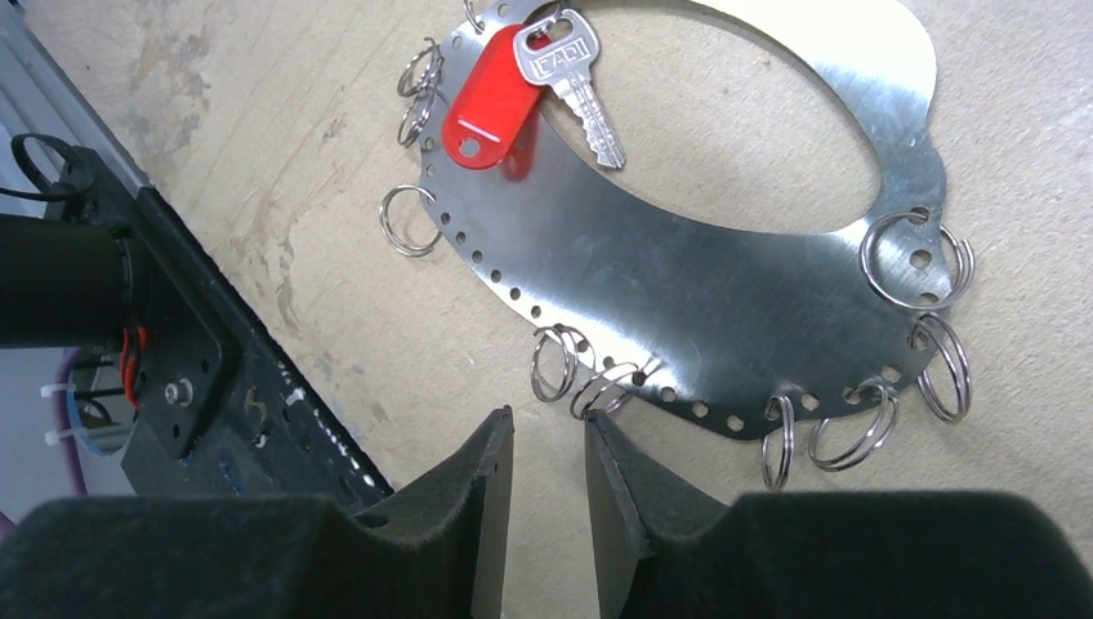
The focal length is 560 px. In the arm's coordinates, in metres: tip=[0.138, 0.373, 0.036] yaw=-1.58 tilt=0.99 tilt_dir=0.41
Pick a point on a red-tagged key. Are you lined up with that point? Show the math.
Red-tagged key: pixel (495, 102)
Spot straight below the gripper: (590, 446)
Error right in the image ~ -0.017 m
Error up in the image ~ 0.102 m
Image right, in the arm's axes = (cos(yaw), sin(yaw)) = (cos(-1.58), sin(-1.58)) = (-0.009, -1.000)
Image up, in the arm's axes = (-sin(yaw), cos(yaw)) = (1.000, -0.009)
Move = error right * image right + error up * image up = -0.017 * (-0.009, -1.000) + 0.102 * (1.000, -0.009) = (0.102, 0.016) m
Goal = tip + move = (0.138, 0.373) + (0.102, 0.016) = (0.240, 0.389) m
Distance to move = sqrt(0.102**2 + 0.016**2) = 0.103 m
Lined up (within 0.02 m)? 0.103 >= 0.02, so no
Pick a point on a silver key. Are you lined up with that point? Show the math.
Silver key: pixel (556, 65)
Spot straight below the gripper: (590, 446)
Error right in the image ~ -0.001 m
Error up in the image ~ 0.113 m
Image right, in the arm's axes = (cos(yaw), sin(yaw)) = (cos(-1.58), sin(-1.58)) = (-0.009, -1.000)
Image up, in the arm's axes = (-sin(yaw), cos(yaw)) = (1.000, -0.009)
Move = error right * image right + error up * image up = -0.001 * (-0.009, -1.000) + 0.113 * (1.000, -0.009) = (0.113, 0.000) m
Goal = tip + move = (0.138, 0.373) + (0.113, 0.000) = (0.251, 0.373) m
Distance to move = sqrt(0.113**2 + 0.000**2) = 0.113 m
Lined up (within 0.02 m)? 0.113 >= 0.02, so no
